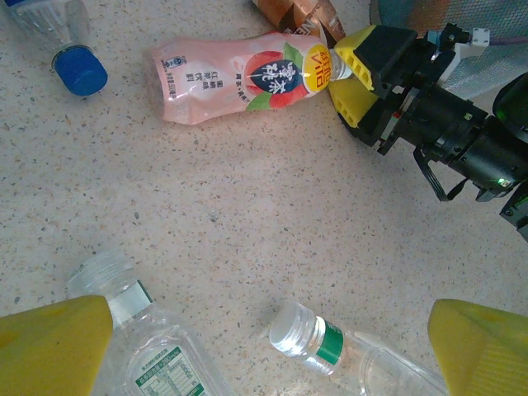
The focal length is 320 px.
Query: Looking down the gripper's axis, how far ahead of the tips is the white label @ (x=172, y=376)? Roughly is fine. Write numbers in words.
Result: five centimetres
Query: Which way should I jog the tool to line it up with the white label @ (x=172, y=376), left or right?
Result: left
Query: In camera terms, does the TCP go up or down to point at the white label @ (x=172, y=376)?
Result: down
